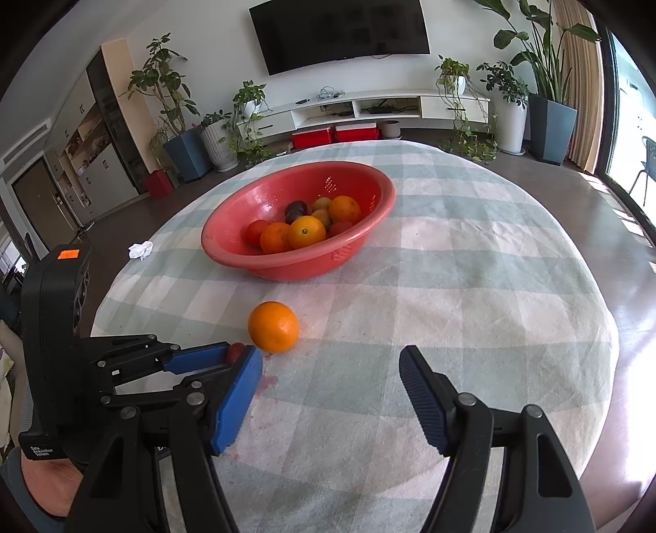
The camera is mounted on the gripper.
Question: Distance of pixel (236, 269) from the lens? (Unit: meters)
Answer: 0.272

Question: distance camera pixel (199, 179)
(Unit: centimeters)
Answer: 220.8

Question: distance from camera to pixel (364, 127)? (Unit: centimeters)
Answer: 172.8

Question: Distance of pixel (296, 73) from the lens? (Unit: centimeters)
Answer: 158.4

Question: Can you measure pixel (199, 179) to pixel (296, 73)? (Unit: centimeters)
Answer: 143.5

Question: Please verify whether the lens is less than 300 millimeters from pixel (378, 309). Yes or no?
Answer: Yes.

